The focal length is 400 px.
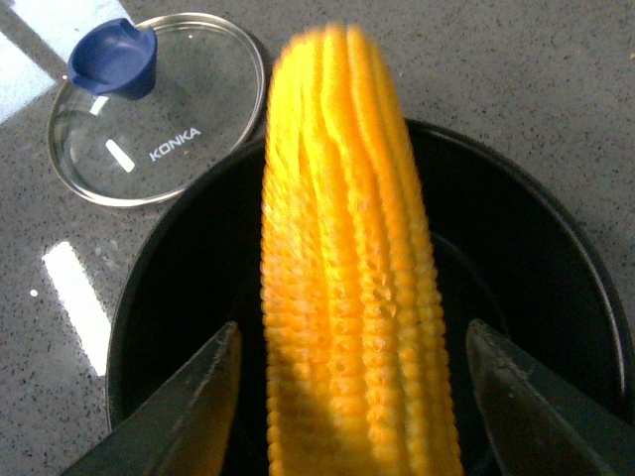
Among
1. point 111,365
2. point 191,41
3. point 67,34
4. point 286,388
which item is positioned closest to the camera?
point 286,388

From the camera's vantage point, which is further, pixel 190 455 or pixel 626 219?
pixel 626 219

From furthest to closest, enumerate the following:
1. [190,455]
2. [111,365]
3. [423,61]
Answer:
1. [423,61]
2. [111,365]
3. [190,455]

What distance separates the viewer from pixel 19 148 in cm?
29.9

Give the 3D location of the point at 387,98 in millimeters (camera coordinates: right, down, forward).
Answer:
(21, -43, 118)

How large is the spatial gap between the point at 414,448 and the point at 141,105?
0.29m

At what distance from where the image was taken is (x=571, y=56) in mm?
251

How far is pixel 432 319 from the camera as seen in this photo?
0.10m

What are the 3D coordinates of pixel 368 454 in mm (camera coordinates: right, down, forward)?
(11, 47, 86)

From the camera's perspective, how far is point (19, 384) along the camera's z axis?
8.95 inches

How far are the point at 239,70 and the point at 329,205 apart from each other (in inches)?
8.79

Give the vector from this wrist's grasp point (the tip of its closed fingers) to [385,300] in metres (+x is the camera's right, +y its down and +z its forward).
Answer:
(0.009, -0.008, -0.004)

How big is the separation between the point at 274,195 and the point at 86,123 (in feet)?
0.82

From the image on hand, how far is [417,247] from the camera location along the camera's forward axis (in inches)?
4.07

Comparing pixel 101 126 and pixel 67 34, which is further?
pixel 67 34

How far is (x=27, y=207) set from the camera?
277mm

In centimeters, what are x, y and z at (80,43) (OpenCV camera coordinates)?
(-14.9, -12.6, 24.7)

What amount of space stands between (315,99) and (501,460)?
101 mm

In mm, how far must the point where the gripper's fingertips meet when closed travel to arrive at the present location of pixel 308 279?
17

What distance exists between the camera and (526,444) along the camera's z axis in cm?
7.6

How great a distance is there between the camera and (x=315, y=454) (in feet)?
0.30

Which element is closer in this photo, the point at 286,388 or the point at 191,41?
the point at 286,388

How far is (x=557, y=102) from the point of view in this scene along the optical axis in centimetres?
24.0

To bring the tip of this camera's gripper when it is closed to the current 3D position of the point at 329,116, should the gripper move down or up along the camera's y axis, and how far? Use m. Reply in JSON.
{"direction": "up", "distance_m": 0.058}

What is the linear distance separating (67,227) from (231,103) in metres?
0.14

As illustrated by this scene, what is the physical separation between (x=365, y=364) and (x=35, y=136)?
1.082 feet

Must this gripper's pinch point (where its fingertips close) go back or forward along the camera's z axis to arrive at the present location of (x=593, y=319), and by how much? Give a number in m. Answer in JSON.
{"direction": "forward", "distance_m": 0.021}
